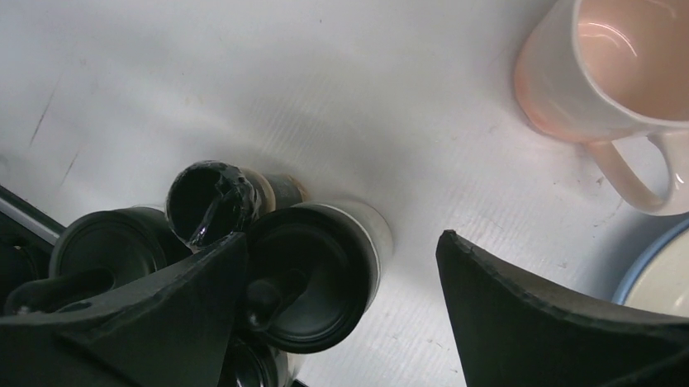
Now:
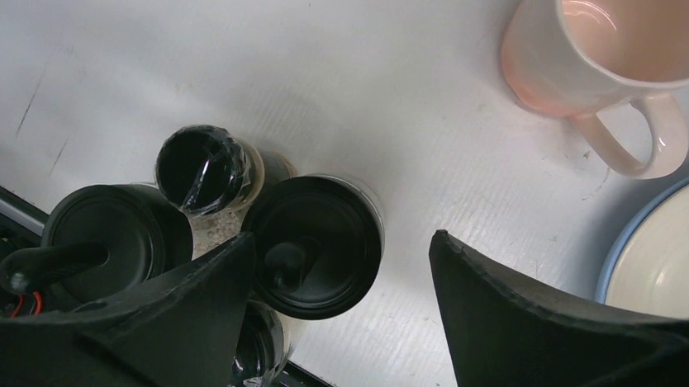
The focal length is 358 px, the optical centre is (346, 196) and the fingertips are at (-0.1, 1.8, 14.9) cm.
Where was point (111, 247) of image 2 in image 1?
[117, 273]
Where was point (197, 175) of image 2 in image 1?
[206, 212]
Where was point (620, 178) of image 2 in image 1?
[634, 209]
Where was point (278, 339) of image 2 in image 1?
[281, 370]
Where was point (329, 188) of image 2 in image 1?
[320, 220]
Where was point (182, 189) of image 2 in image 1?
[191, 225]
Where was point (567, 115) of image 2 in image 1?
[581, 142]
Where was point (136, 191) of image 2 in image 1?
[143, 216]
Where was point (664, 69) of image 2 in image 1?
[682, 106]
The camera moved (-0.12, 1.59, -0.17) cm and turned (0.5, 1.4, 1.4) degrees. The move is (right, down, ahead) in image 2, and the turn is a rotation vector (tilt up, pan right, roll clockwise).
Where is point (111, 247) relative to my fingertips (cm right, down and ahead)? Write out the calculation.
In image 1: (117, 273)
Lens distortion: small
With the camera's turn undone = (117, 273) rotated by (-0.5, -1.4, -1.4) degrees = (106, 283)
Parallax in y = 283 − 247 = 36 px
Pixels from centre = 283 − 196 = 87 px
Depth = (focal length × move down − pixels from centre × move ahead) ÷ parallax = (358 × 1.59 − 87 × (-0.17)) ÷ 36 = (569.22 − (-14.79)) ÷ 36 = 584.01 ÷ 36 = 16.2 cm
Right of the camera = (x − centre x) × depth ÷ focal length = (111 − 346) × 16.2 ÷ 358 = -10.6 cm
Down from the camera = (y − centre y) × depth ÷ focal length = (247 − 196) × 16.2 ÷ 358 = 2.3 cm
Offset = (right, down, depth) − fingertips = (-10.6, 2.3, 16.2) − (-0.1, 1.8, 14.9) = (-10.5, 0.5, 1.3) cm
Is that point where the fingertips would close? no
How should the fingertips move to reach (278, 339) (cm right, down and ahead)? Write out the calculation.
In image 1: (281, 370)
Lens distortion: small
With the camera's turn undone = (281, 370) rotated by (-0.5, -1.4, -1.4) degrees = (276, 376)
Parallax in y = 376 − 339 = 37 px
Pixels from centre = 376 − 196 = 180 px
Depth = (focal length × move down − pixels from centre × move ahead) ÷ parallax = (358 × 1.59 − 180 × (-0.17)) ÷ 37 = (569.22 − (-30.6)) ÷ 37 = 599.82 ÷ 37 = 16.2 cm
Right of the camera = (x − centre x) × depth ÷ focal length = (278 − 346) × 16.2 ÷ 358 = -3.1 cm
Down from the camera = (y − centre y) × depth ÷ focal length = (339 − 196) × 16.2 ÷ 358 = 6.5 cm
Offset = (right, down, depth) − fingertips = (-3.1, 6.5, 16.2) − (-0.1, 1.8, 14.9) = (-3.0, 4.7, 1.3) cm
Is that point where the fingertips would close? no
